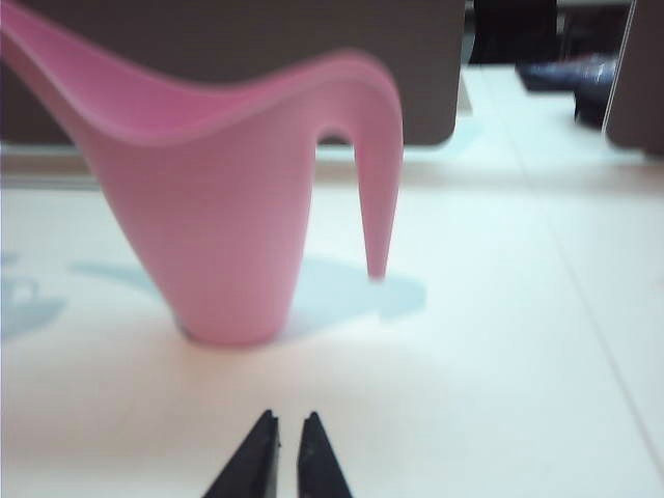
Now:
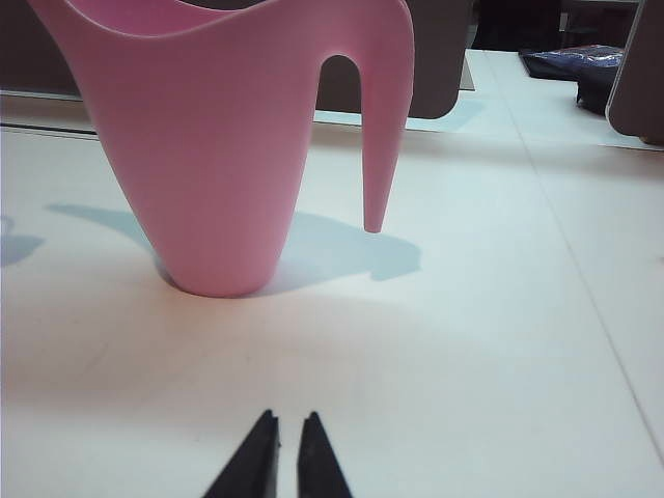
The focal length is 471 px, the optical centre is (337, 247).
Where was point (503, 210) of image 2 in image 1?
[505, 239]
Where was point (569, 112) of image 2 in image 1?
[567, 129]
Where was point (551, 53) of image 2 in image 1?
[547, 69]
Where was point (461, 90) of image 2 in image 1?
[458, 114]
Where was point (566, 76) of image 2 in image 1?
[564, 88]
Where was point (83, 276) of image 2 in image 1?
[106, 336]
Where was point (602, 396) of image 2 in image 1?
[606, 431]
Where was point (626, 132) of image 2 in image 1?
[624, 144]
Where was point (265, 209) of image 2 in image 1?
[272, 267]
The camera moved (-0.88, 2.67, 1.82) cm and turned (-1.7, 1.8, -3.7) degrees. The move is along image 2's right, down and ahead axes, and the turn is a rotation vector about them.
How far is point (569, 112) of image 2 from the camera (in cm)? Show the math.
Same point in image 1: (567, 129)
Lens distortion: small
Corrected for the turn = (567, 129) rotated by (1.7, -1.8, 3.7) degrees = (558, 130)
Parallax in y = 130 − 112 = 18 px
Pixels from centre = 130 − 247 = -117 px
Depth = (focal length × move down − pixels from centre × move ahead) ÷ parallax = (471 × 2.67 − (-117) × 1.82) ÷ 18 = (1257.57 − (-212.94)) ÷ 18 = 1470.51 ÷ 18 = 81.7 cm
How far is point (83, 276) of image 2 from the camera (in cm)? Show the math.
Same point in image 1: (106, 336)
Lens distortion: small
Corrected for the turn = (106, 336) rotated by (1.7, -1.8, 3.7) degrees = (84, 307)
Parallax in y = 307 − 276 = 31 px
Pixels from centre = 307 − 247 = 60 px
Depth = (focal length × move down − pixels from centre × move ahead) ÷ parallax = (471 × 2.67 − 60 × 1.82) ÷ 31 = (1257.57 − 109.2) ÷ 31 = 1148.37 ÷ 31 = 37.0 cm
